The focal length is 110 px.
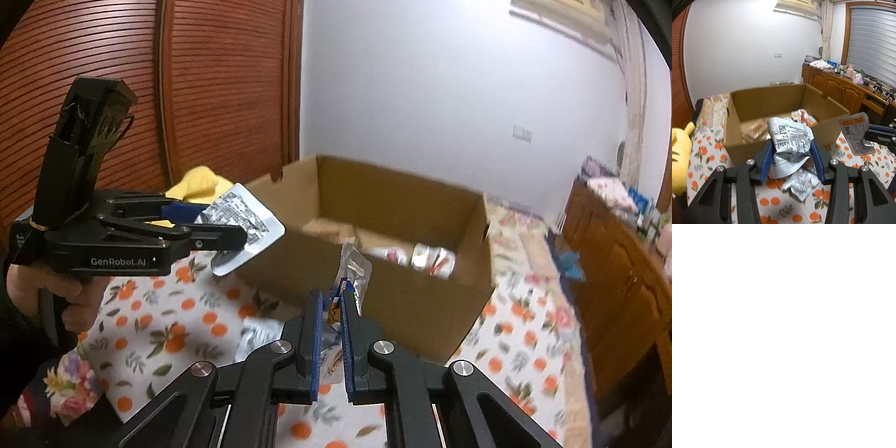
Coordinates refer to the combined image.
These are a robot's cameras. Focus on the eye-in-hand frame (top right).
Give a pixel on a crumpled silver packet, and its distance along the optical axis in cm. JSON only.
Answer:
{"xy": [790, 137], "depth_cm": 11.2}

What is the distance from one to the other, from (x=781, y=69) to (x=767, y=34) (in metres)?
0.812

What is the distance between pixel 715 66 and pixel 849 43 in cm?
254.3

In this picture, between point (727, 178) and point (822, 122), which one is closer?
point (727, 178)

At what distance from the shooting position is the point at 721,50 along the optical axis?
4.668 feet

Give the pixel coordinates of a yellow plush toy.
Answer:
(674,155)

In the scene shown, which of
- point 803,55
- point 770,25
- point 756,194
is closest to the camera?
point 756,194

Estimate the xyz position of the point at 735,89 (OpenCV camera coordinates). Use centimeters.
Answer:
(-99.2, -46.1, 195.4)

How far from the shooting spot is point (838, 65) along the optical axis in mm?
1712

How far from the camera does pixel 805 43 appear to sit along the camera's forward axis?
196.9 cm

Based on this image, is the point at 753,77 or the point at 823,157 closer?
the point at 823,157

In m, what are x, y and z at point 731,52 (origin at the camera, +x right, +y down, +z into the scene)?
(-0.976, -1.078, 1.537)

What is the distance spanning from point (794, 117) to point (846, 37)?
204.8cm

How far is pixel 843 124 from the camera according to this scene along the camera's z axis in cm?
16.0

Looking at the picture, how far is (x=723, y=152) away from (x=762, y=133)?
0.468 feet

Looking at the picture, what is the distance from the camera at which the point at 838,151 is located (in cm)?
29.1

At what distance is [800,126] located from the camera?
0.446 feet

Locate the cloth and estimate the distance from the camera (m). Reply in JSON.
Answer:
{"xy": [708, 155], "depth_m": 0.246}

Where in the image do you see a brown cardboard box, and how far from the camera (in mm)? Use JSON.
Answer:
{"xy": [751, 151], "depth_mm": 173}

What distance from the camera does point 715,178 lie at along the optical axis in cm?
5.6

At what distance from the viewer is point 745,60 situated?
5.709 ft
